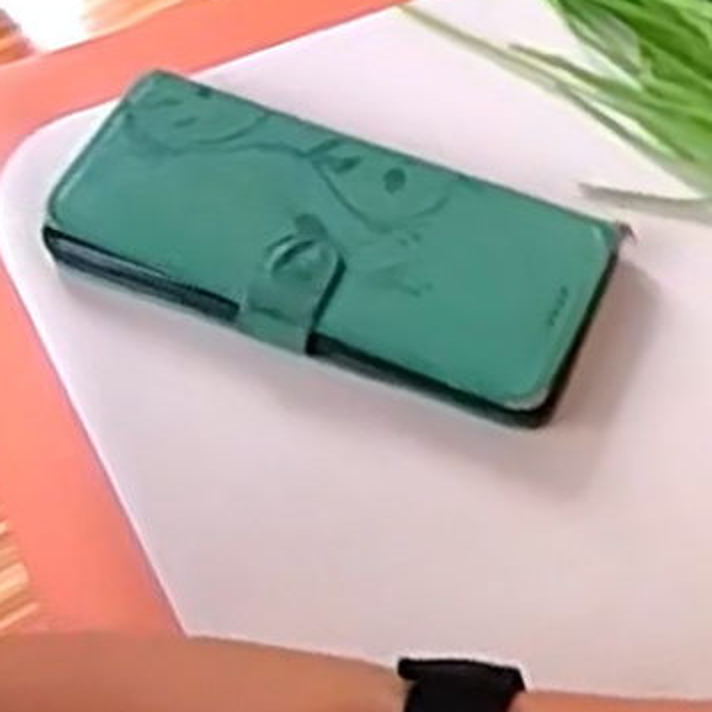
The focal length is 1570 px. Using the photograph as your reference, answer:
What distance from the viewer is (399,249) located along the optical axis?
1.530 ft

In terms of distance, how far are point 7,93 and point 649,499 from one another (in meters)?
0.26

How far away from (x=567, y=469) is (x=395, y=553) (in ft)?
0.18

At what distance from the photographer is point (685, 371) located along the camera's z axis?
463 mm

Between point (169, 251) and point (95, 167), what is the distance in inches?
1.51

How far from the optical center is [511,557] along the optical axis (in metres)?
0.44

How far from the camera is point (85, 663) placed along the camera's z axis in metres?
0.34

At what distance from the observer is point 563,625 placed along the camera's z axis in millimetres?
426

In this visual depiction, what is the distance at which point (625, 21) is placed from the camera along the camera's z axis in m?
0.54

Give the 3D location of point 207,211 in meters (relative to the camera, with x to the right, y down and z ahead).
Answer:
(-0.045, -0.044, 0.472)

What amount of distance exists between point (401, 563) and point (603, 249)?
0.368ft

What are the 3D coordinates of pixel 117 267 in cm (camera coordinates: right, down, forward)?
(-7.2, -2.7, 46.6)

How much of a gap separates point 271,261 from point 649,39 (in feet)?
0.55

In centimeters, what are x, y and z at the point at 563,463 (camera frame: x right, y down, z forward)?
(5.8, 3.0, 44.4)

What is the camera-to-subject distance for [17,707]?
335 mm

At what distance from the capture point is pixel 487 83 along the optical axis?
534 millimetres

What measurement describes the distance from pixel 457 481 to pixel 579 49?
176mm

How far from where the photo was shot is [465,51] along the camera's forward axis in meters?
0.54
